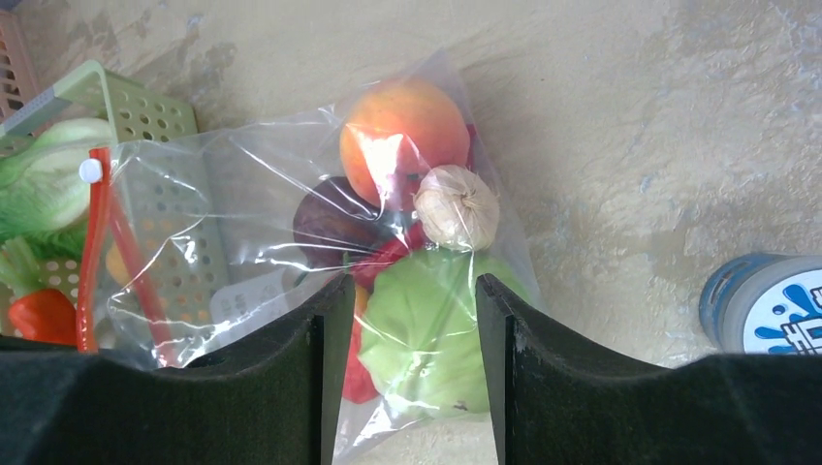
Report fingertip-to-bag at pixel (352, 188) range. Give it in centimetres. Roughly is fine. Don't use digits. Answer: twelve centimetres
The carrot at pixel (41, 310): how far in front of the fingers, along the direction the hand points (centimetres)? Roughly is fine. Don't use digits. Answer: ten centimetres
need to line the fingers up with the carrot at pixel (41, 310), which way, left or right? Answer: left
